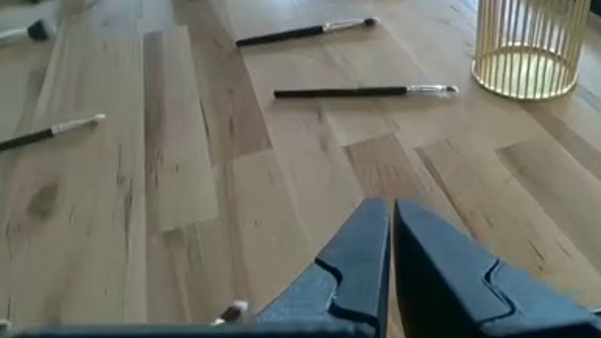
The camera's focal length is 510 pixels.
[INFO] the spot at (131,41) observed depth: 504 millimeters
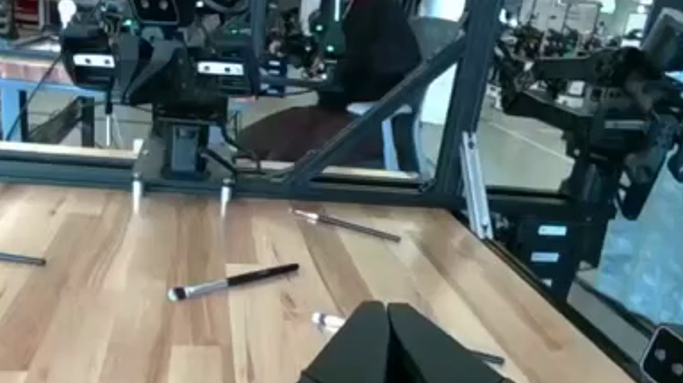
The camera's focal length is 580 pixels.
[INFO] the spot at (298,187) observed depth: 747 millimeters
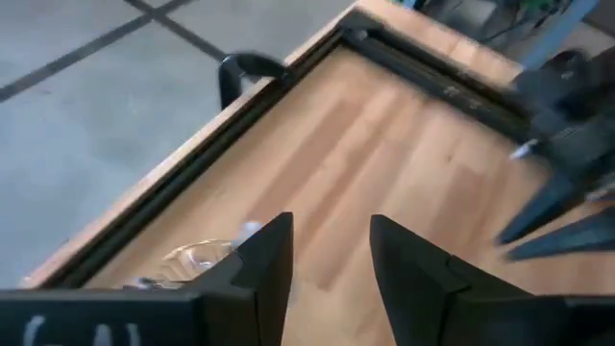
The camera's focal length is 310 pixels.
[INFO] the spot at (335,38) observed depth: 453 millimeters
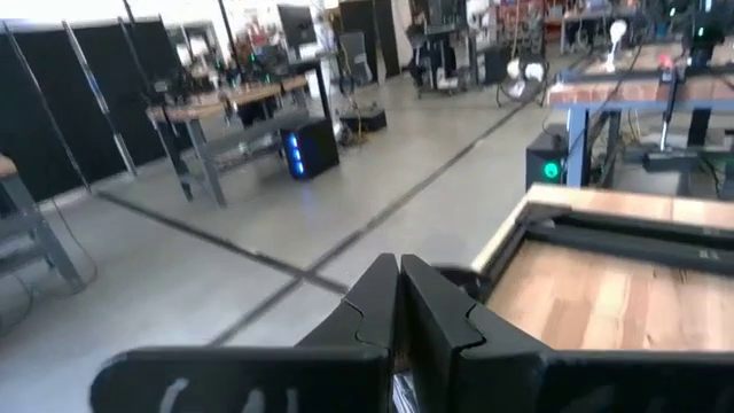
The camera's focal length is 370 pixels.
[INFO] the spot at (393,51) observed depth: 5056 millimeters
